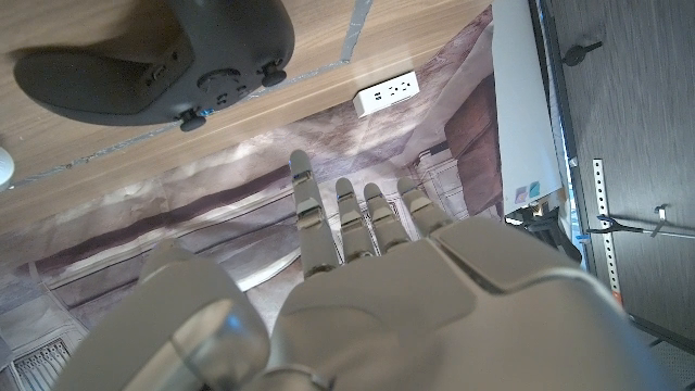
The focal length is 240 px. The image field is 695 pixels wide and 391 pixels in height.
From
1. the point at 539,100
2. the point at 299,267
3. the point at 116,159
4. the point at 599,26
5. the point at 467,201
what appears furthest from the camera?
the point at 539,100

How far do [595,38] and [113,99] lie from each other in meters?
1.870

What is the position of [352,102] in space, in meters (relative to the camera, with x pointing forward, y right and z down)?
(0.624, 0.026, -0.232)

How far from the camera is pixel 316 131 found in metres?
0.611

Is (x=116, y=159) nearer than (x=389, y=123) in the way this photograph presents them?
Yes

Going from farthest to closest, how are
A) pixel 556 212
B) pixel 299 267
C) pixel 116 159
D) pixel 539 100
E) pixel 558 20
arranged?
pixel 556 212 → pixel 539 100 → pixel 558 20 → pixel 299 267 → pixel 116 159

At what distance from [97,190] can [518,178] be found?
1.987 metres

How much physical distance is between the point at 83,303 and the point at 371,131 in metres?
0.757

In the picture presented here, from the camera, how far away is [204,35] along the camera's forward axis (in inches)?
4.58

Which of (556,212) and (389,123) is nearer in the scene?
(389,123)

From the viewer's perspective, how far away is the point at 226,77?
0.465 feet

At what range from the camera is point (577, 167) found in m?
1.547

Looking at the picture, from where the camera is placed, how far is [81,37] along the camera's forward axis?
0.446ft

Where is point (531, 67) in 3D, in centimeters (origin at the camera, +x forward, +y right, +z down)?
(147.9, 115.2, -74.5)

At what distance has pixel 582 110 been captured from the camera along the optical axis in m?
1.383

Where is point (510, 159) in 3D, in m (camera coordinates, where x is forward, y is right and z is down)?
(1.562, 1.084, -0.248)

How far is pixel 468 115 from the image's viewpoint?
65.0 cm

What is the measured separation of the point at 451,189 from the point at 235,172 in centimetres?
57.3

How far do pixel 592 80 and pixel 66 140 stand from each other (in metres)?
1.974

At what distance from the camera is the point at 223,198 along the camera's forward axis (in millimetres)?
598

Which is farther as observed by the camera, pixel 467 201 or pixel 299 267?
pixel 467 201

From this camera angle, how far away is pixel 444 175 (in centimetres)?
67.1

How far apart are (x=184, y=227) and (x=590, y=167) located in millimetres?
2090
